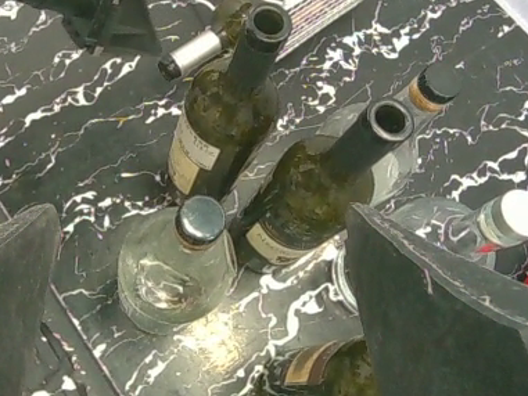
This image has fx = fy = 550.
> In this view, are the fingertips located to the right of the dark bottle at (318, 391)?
No.
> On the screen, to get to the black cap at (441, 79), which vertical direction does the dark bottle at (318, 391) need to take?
Up.
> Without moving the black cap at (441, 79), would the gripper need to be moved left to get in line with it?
No.
